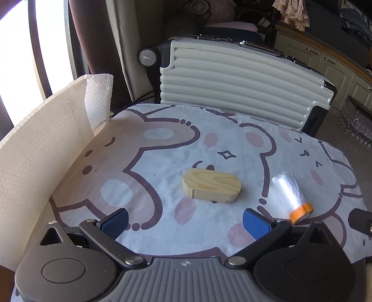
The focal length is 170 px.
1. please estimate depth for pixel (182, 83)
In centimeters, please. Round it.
40 centimeters.
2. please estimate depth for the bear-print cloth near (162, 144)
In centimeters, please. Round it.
35 centimeters.
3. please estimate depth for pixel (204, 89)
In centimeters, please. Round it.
41 centimeters.
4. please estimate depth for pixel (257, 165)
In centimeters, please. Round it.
33 centimeters.
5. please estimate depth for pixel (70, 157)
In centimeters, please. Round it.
31 centimeters.
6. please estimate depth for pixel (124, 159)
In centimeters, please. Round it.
33 centimeters.
